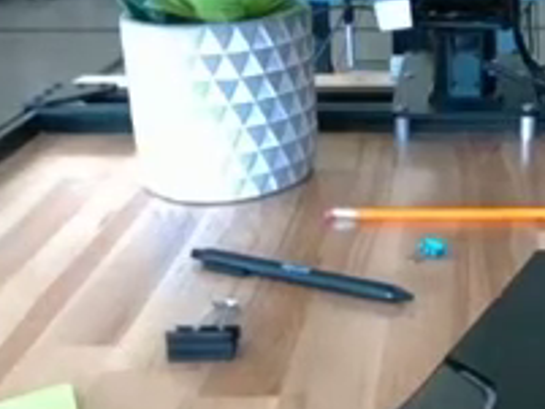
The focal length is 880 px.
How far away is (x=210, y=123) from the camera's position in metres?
0.625

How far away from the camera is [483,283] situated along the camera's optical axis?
50.1cm

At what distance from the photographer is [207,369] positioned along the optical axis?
1.494 ft

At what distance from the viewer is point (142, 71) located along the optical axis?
2.078 ft

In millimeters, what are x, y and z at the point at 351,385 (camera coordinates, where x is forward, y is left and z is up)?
(426, -38, -86)

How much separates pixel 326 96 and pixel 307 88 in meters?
0.170

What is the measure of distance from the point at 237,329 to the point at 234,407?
0.057 metres

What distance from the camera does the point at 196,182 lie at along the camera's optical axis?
2.119ft

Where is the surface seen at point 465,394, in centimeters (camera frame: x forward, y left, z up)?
(6.9, -1.5, -1.5)

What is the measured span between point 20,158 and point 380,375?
1.429ft

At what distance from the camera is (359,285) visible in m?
0.503

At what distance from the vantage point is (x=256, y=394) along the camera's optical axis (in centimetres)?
43.3

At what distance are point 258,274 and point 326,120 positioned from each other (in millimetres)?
270

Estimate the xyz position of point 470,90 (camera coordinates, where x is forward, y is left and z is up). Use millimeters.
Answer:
(738, -168, 97)

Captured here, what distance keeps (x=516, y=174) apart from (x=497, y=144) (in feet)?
0.237

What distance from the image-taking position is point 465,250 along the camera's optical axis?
540mm

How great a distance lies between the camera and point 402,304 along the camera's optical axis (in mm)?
490

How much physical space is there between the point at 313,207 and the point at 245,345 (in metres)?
0.175
